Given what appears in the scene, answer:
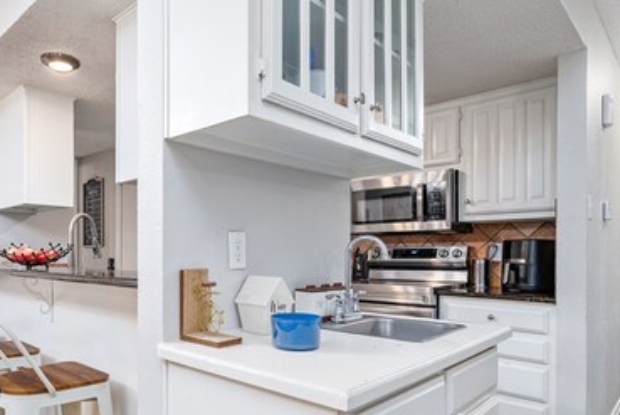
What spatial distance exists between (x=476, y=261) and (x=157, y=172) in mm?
2648

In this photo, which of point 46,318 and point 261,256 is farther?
point 46,318

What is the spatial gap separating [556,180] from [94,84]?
2.81m

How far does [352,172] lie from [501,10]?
3.35 feet

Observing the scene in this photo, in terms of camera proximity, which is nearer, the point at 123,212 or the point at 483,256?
the point at 483,256

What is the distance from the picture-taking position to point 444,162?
370 cm

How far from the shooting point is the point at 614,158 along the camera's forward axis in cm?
350

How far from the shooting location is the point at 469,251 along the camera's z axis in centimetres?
392

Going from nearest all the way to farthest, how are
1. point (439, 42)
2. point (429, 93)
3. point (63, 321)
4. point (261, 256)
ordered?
1. point (261, 256)
2. point (63, 321)
3. point (439, 42)
4. point (429, 93)

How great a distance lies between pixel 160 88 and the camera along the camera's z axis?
1.34 meters

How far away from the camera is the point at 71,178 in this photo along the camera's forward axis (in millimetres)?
3039

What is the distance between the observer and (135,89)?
2062 mm

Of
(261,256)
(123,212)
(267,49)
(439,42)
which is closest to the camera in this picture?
(267,49)

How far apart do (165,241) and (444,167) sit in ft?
9.23

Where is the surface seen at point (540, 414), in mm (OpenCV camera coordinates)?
(1239, 1144, 2737)

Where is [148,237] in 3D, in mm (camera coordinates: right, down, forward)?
(-458, 86, 1299)

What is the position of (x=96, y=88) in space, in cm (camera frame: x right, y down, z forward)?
(-140, -77, 304)

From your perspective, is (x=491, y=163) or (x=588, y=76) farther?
(x=491, y=163)

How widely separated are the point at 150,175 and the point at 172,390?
1.98ft

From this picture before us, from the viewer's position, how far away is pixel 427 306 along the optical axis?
3186mm

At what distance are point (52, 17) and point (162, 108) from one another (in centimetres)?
125

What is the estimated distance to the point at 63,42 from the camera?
2.37 m

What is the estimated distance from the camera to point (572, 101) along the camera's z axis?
109 inches
